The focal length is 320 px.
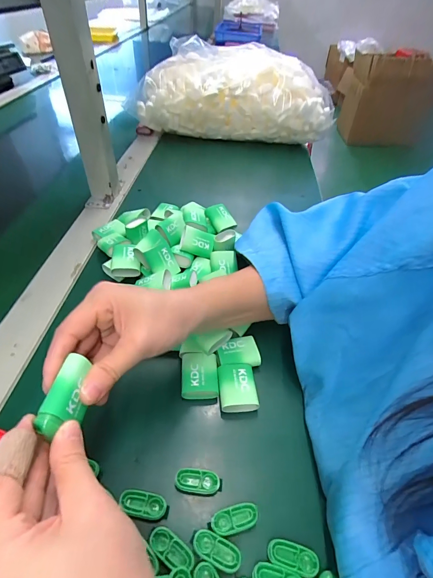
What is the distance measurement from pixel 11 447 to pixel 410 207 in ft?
1.024

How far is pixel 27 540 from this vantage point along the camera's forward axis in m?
0.139

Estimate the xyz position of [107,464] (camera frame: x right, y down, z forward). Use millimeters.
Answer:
(-89, 142, 259)

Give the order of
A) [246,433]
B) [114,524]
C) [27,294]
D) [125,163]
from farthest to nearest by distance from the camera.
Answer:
[125,163], [27,294], [246,433], [114,524]

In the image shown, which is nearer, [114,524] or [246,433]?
[114,524]

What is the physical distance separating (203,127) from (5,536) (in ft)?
2.427

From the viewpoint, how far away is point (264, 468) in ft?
0.874

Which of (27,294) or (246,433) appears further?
(27,294)

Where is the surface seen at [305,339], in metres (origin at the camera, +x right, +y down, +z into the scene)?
(0.081, 0.046, 0.290)

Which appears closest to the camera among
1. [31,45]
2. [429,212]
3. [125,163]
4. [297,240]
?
[429,212]

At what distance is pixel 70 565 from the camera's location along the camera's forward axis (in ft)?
0.451

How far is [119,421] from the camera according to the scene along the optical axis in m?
0.286

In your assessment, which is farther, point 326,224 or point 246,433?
point 326,224

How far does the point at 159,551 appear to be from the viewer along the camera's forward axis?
218 millimetres

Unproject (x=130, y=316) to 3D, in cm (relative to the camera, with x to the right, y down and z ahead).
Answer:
(-6.4, 2.0, 23.6)

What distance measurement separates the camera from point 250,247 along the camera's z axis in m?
0.356

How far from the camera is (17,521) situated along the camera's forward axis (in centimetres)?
14.3

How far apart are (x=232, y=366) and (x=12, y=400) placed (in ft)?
0.681

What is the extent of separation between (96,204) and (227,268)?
0.262 metres

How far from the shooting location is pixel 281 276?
0.310 meters

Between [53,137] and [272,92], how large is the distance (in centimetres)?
82.3

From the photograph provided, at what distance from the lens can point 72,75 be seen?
0.416 meters

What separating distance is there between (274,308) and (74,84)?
0.396 meters
